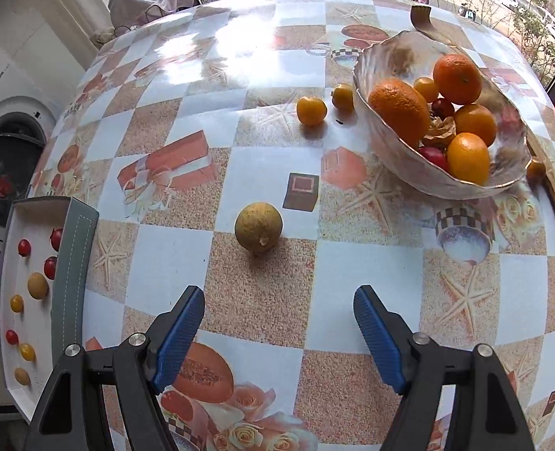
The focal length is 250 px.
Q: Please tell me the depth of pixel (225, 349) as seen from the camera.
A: That's 0.133 m.
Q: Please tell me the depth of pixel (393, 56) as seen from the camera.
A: That's 0.134 m.
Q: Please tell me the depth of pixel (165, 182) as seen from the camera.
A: That's 0.176 m.
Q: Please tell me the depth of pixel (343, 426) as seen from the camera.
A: That's 0.106 m.
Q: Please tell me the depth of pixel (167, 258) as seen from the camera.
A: That's 0.156 m.
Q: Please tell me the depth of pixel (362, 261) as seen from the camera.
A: That's 0.135 m.
